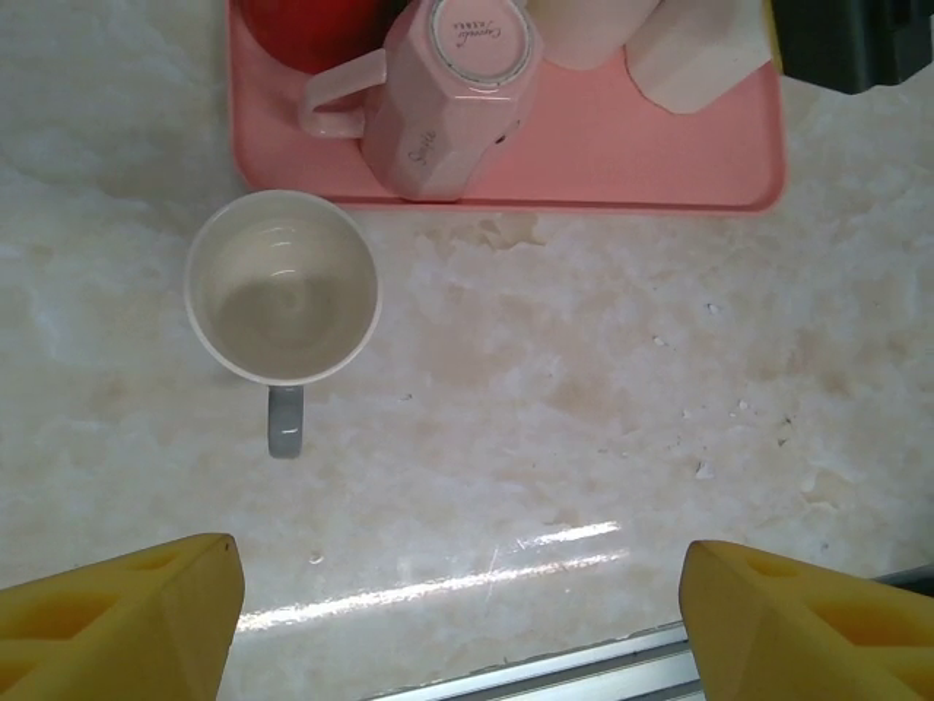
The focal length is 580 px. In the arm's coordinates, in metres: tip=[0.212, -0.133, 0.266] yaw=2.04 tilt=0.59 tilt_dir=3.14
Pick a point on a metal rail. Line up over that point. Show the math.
Metal rail: at (613, 665)
Where the gripper would land: (335, 440)
Error right in the picture ≈ 0.183 m
Error up in the picture ≈ -0.154 m
Picture right, in the arm's axes = (cos(yaw), sin(yaw)) = (cos(2.04), sin(2.04)) = (-0.452, 0.892)
Picture up, in the arm's axes = (-sin(yaw), cos(yaw)) = (-0.892, -0.452)
Move = error right * picture right + error up * picture up = 0.183 * (-0.452, 0.892) + (-0.154) * (-0.892, -0.452) = (0.055, 0.233) m
Target = tip + move = (0.212, -0.133) + (0.055, 0.233) = (0.267, 0.100) m
Distance to move = sqrt(0.055^2 + 0.233^2) = 0.239 m
Lined up before moving (within 0.02 m)? 0.239 >= 0.02, so no
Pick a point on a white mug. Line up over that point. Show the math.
White mug: at (282, 288)
Where the gripper would land: (335, 440)
Error right in the picture ≈ -0.032 m
Error up in the picture ≈ 0.087 m
Picture right, in the arm's axes = (cos(yaw), sin(yaw)) = (cos(2.04), sin(2.04)) = (-0.452, 0.892)
Picture up, in the arm's axes = (-sin(yaw), cos(yaw)) = (-0.892, -0.452)
Move = error right * picture right + error up * picture up = -0.032 * (-0.452, 0.892) + 0.087 * (-0.892, -0.452) = (-0.063, -0.068) m
Target = tip + move = (0.212, -0.133) + (-0.063, -0.068) = (0.149, -0.201) m
Distance to move = sqrt((-0.063)^2 + (-0.068)^2) = 0.093 m
Lined up before moving (within 0.02 m)? 0.093 >= 0.02, so no
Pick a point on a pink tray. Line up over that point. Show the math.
Pink tray: at (613, 146)
Where the gripper would land: (335, 440)
Error right in the picture ≈ 0.182 m
Error up in the picture ≈ 0.196 m
Picture right, in the arm's axes = (cos(yaw), sin(yaw)) = (cos(2.04), sin(2.04)) = (-0.452, 0.892)
Picture up, in the arm's axes = (-sin(yaw), cos(yaw)) = (-0.892, -0.452)
Move = error right * picture right + error up * picture up = 0.182 * (-0.452, 0.892) + 0.196 * (-0.892, -0.452) = (-0.257, 0.074) m
Target = tip + move = (0.212, -0.133) + (-0.257, 0.074) = (-0.045, -0.059) m
Distance to move = sqrt((-0.257)^2 + 0.074^2) = 0.267 m
Lined up before moving (within 0.02 m)? 0.267 >= 0.02, so no
